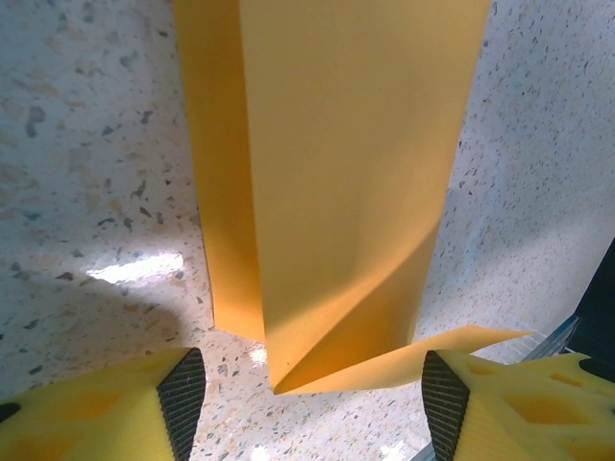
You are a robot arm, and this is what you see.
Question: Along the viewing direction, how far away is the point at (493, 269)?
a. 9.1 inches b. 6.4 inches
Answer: a

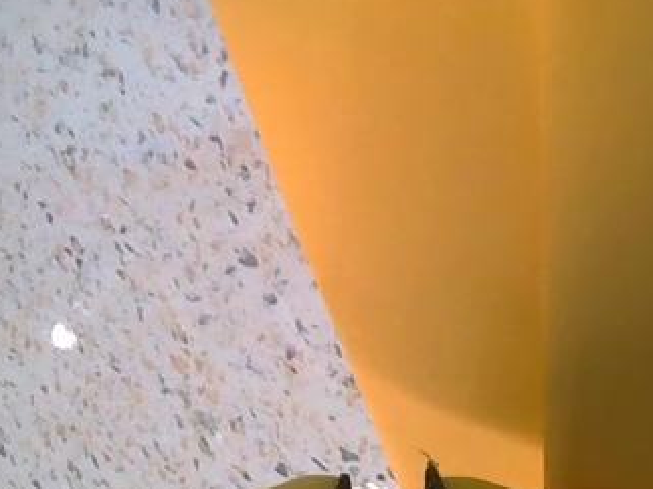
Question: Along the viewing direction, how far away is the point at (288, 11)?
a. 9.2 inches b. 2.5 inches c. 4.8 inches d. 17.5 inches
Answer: c

